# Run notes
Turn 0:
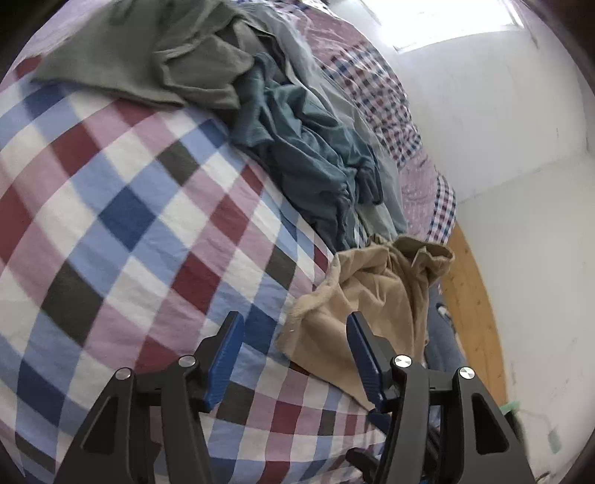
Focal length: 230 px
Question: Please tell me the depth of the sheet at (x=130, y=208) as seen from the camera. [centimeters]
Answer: 9 cm

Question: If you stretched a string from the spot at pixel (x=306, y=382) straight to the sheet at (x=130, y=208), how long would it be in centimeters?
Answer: 17 cm

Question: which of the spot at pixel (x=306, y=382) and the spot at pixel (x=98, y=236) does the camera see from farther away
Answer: the spot at pixel (x=306, y=382)

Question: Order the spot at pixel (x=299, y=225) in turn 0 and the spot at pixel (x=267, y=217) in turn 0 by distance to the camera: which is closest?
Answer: the spot at pixel (x=267, y=217) in turn 0

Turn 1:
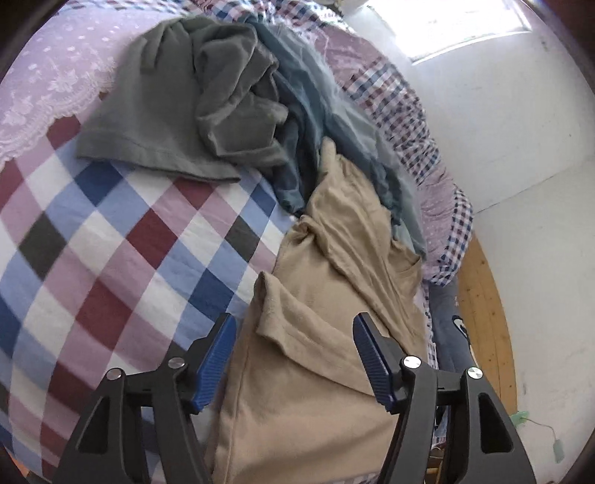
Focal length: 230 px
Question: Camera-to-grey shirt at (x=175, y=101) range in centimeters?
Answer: 12 cm

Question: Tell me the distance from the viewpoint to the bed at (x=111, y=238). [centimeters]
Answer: 9 cm

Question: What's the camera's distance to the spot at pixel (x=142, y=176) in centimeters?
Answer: 11 cm

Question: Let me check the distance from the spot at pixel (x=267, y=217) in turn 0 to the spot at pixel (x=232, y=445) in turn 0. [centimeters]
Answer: 16 cm

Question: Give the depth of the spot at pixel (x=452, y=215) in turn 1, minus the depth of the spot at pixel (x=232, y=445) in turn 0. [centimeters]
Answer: 73 cm

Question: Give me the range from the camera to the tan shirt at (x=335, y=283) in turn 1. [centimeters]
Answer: 23 cm

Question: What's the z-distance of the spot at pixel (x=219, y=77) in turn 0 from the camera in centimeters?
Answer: 13 cm

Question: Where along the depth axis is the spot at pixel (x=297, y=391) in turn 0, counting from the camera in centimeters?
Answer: 15 cm

